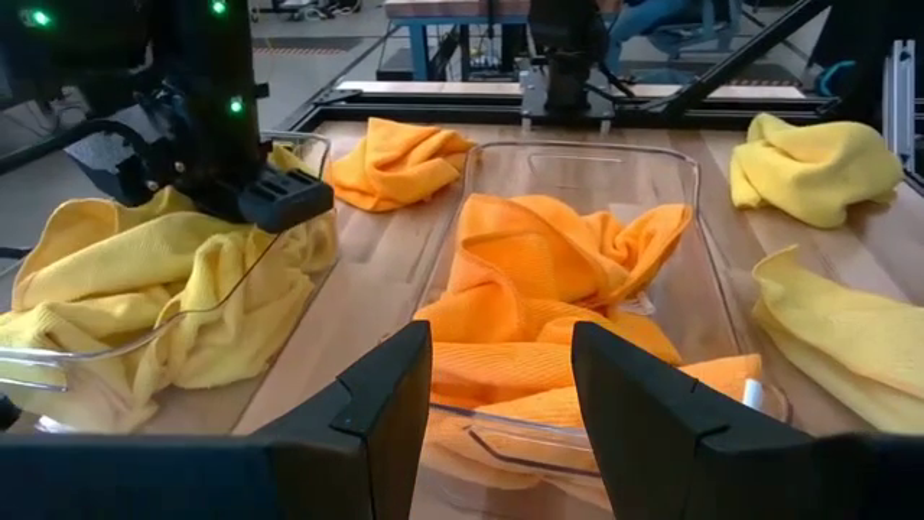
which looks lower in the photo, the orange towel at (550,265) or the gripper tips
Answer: The gripper tips are lower in the photo.
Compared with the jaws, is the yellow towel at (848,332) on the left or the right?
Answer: Right, no doubt.
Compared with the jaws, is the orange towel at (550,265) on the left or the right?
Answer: Right, no doubt.
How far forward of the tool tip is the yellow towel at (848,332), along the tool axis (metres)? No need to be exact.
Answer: 0.17 metres more.
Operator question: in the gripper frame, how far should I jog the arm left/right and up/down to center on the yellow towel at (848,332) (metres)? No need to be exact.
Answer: The gripper should go 0.24 metres right and 0.09 metres down.
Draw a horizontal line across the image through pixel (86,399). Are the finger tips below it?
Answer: No.
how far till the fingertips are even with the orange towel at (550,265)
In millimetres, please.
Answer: 163 millimetres in the pointing direction.
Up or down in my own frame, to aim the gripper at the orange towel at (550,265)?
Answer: In the end effector's frame, pointing straight at the orange towel at (550,265) requires the gripper to move down.
